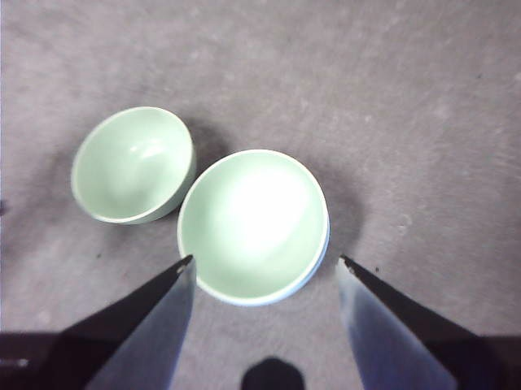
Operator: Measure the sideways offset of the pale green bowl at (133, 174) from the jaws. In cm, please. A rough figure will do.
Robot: Left by 16 centimeters
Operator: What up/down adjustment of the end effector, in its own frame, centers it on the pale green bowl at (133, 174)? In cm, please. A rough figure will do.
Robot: Down by 6 centimeters
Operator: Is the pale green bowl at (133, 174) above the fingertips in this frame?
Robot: Yes
